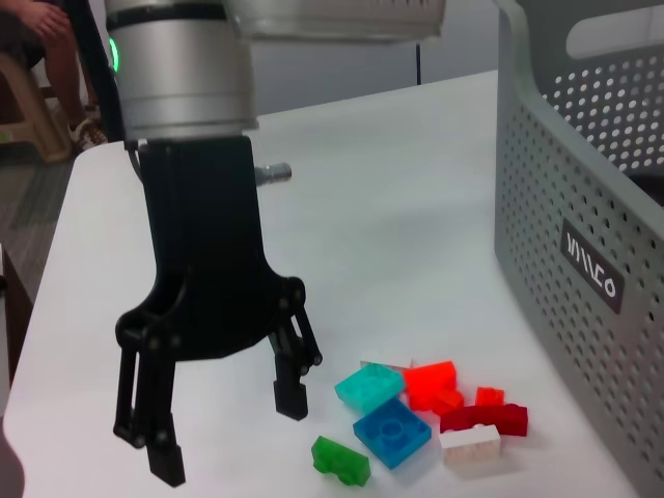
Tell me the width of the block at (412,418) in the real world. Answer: about 3.3 centimeters
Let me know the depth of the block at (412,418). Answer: about 36.1 centimeters
